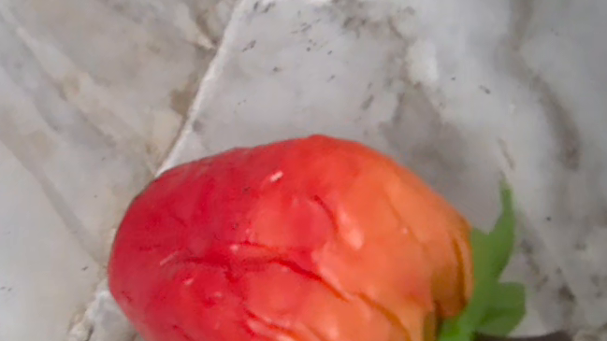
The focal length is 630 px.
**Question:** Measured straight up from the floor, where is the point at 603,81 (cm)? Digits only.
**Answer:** 0.0

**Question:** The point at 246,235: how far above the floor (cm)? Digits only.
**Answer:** 4.2

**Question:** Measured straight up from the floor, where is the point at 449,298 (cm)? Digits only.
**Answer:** 4.2

